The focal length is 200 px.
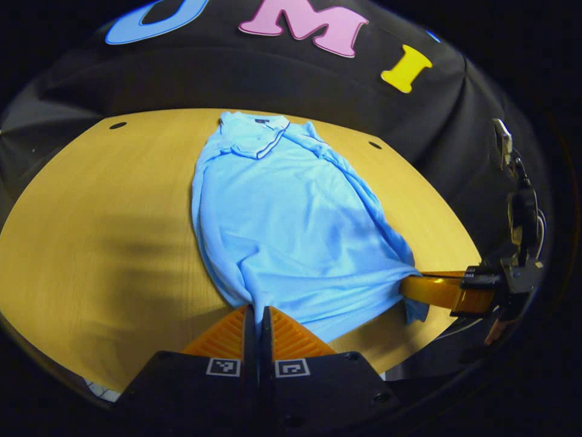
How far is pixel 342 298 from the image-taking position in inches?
6.53

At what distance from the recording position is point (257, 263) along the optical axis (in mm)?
180

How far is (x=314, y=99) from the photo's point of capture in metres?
0.54

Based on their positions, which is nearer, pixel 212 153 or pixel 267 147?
pixel 212 153

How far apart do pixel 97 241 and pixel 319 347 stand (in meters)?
0.24

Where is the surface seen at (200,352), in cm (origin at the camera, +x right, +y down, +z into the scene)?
(-4.2, 7.7, 6.8)

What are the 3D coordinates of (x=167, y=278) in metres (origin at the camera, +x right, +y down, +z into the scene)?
(-0.112, 0.064, 0.147)

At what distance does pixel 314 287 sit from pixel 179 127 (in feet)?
1.53

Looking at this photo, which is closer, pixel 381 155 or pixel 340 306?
pixel 340 306

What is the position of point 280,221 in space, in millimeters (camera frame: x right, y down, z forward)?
(-13, 4, 235)

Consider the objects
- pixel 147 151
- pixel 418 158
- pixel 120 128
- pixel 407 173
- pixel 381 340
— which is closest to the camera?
pixel 381 340

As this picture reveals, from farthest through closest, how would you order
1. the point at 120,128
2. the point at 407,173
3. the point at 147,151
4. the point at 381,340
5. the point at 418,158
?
the point at 418,158, the point at 407,173, the point at 120,128, the point at 147,151, the point at 381,340

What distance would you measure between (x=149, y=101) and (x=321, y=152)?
21.52 inches

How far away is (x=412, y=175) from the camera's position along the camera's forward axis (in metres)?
0.54

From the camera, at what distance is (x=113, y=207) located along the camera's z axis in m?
0.17

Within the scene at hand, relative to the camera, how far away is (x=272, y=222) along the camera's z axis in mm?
230

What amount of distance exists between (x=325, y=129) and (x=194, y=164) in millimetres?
459

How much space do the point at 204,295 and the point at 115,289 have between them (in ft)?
0.31

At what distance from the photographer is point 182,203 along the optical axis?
0.21 meters

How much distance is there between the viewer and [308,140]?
40.1 centimetres

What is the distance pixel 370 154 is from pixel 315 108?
264 millimetres

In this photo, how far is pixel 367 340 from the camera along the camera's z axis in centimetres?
15.3

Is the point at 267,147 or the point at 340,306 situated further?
the point at 267,147
